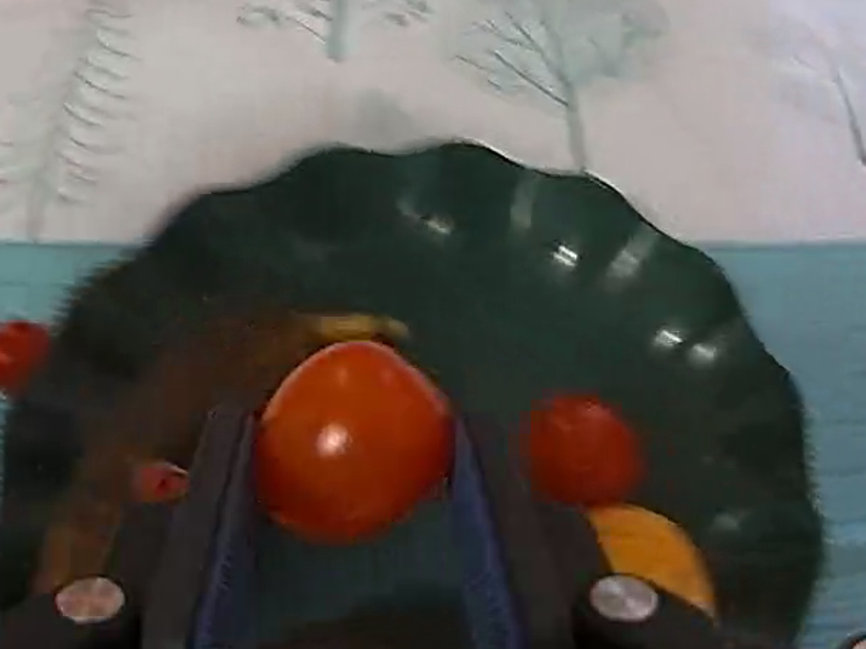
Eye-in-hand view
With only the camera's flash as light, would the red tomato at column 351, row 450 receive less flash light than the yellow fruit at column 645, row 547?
No.
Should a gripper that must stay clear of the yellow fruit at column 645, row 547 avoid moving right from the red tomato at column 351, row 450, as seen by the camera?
Yes.
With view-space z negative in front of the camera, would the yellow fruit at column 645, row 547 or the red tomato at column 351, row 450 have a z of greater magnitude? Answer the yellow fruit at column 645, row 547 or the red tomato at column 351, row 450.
The yellow fruit.
